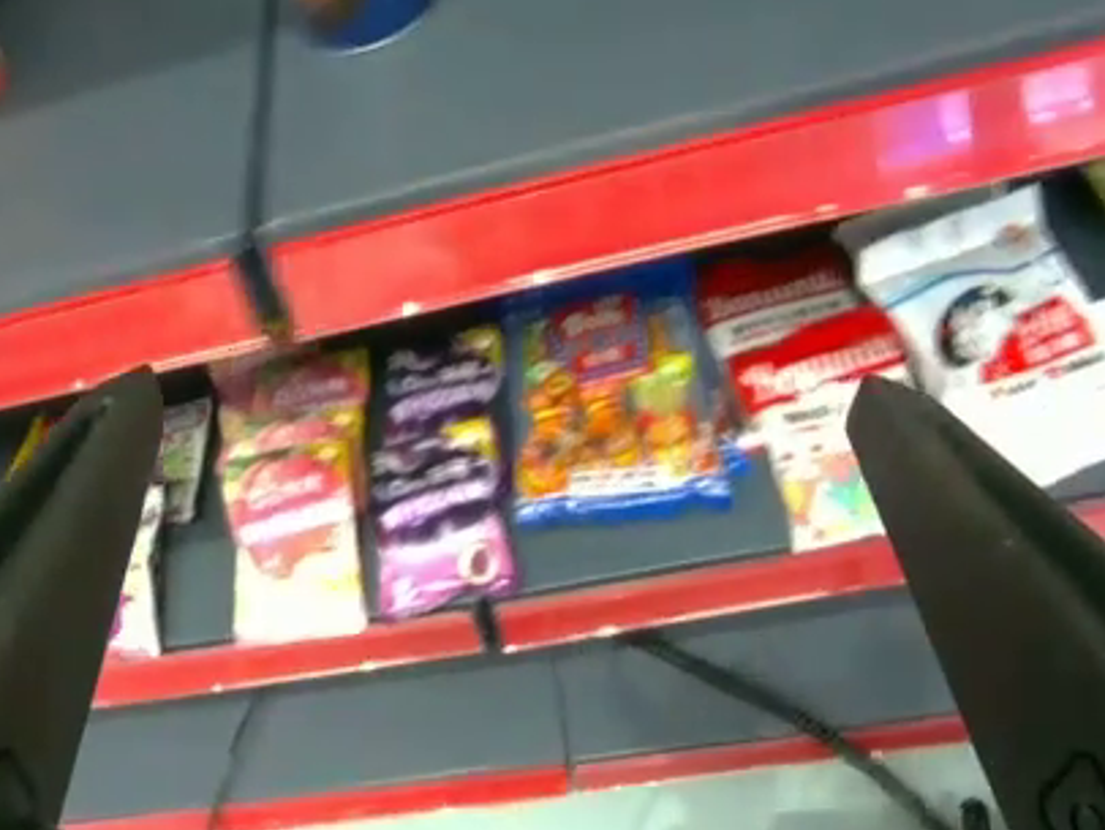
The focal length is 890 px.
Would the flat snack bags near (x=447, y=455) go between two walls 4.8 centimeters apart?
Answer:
Nope.
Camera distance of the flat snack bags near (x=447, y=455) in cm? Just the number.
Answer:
73
